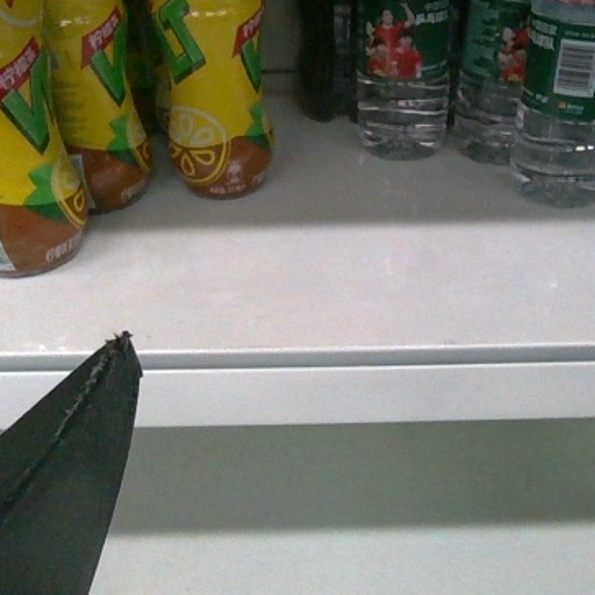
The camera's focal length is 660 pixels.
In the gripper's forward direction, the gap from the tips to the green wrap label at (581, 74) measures 0.28 m.
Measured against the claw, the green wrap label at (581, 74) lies right.
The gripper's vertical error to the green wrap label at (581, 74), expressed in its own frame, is 0.05 m down.
